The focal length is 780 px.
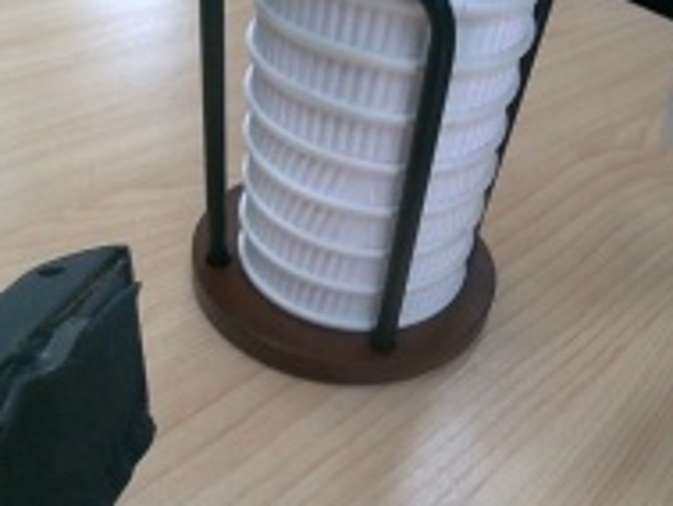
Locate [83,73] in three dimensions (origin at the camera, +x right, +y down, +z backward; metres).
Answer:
(-0.117, -0.083, -0.376)

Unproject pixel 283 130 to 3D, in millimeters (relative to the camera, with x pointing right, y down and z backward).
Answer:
(-14, -33, -215)

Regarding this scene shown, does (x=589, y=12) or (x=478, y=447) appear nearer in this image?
(x=478, y=447)

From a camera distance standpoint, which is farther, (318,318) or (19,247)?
(19,247)

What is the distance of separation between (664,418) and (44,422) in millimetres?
221

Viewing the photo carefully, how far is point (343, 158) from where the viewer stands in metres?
0.208

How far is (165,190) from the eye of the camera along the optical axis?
1.024 ft

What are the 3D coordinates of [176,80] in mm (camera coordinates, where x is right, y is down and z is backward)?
(-75, -82, -381)

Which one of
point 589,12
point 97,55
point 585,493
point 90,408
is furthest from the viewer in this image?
point 589,12

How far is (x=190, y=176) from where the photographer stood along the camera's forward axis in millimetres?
321

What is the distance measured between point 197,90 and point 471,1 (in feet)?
0.716

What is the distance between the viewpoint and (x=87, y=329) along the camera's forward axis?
0.087 metres

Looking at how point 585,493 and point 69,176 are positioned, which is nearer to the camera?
point 585,493

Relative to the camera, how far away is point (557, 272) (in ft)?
0.986

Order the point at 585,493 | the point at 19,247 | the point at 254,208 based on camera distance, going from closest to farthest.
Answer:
the point at 585,493 → the point at 254,208 → the point at 19,247

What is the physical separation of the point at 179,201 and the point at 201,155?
3.4cm

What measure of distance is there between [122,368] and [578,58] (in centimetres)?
42.6

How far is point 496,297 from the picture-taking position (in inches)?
11.23

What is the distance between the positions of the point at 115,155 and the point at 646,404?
0.227 meters

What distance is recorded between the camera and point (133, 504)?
204 mm

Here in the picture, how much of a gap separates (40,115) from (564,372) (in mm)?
241

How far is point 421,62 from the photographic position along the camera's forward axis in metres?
0.187

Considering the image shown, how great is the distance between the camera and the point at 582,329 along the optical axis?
277 millimetres
